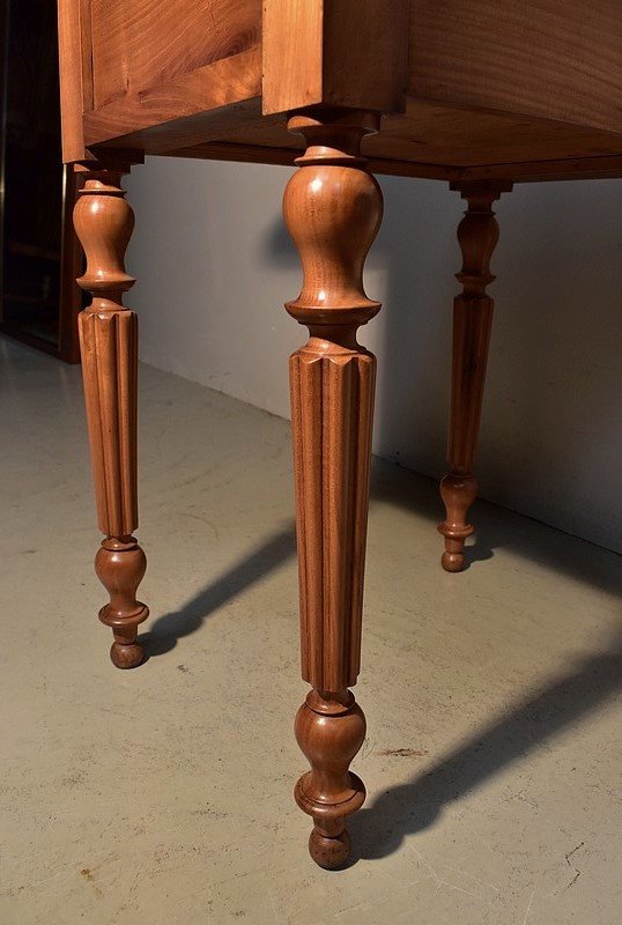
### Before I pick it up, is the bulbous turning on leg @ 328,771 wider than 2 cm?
yes

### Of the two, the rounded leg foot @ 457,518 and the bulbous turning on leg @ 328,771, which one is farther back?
rounded leg foot

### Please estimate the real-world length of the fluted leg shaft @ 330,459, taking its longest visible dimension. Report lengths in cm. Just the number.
53.7

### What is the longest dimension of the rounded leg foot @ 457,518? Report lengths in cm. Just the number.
11.9

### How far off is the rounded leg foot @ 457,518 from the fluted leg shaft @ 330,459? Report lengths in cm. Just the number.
68.8

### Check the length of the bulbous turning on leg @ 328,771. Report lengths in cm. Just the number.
13.8

